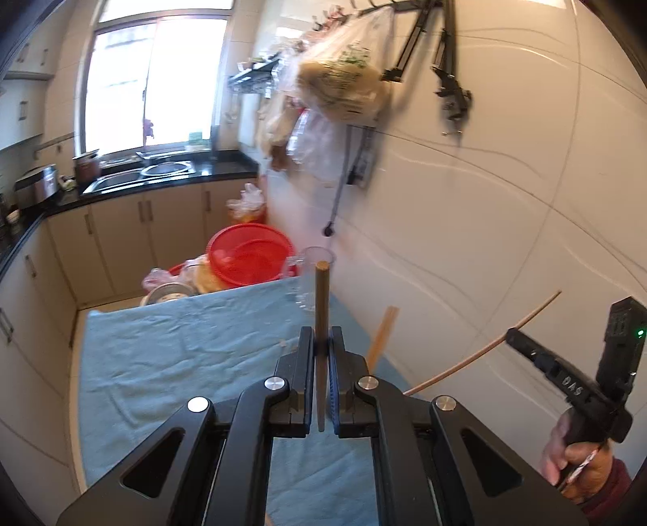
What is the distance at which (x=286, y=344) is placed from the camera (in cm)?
53.9

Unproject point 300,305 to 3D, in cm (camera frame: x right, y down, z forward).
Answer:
(-5.6, 9.4, 65.1)

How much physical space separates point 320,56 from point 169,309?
2.326ft

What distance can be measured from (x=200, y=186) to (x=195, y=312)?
3.260 feet

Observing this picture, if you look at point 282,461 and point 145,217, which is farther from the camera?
point 145,217

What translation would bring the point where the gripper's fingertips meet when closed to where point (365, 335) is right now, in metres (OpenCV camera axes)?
(0.110, 0.129, 0.469)

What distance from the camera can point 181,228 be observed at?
52.28 inches

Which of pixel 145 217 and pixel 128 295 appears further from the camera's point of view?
pixel 128 295

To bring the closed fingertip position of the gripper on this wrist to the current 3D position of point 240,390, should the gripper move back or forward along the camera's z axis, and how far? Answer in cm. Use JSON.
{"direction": "forward", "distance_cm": 29.0}

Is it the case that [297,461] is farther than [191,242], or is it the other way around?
[191,242]

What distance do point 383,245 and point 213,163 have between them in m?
1.38

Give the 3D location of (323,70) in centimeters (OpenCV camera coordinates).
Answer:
(0.5, -43.9, 41.8)

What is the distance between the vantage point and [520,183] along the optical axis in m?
0.32

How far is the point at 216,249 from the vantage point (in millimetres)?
925

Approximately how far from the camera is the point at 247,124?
4.511 ft

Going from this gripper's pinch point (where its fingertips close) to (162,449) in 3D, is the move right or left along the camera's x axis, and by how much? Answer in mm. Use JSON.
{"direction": "left", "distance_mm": 42}

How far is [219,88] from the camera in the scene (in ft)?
4.39

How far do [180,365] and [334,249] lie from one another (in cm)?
61.4

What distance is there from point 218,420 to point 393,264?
62.8 cm

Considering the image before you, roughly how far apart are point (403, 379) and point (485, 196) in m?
0.43

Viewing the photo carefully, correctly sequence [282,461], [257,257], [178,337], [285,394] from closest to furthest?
[285,394] < [282,461] < [178,337] < [257,257]

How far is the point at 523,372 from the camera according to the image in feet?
1.15

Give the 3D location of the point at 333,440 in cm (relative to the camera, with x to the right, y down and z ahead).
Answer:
(2.1, 30.6, 37.0)

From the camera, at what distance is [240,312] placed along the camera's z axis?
23.13 inches

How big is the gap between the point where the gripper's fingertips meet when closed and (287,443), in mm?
352

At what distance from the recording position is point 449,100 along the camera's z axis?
0.37m

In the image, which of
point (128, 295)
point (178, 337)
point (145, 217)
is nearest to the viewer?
point (178, 337)
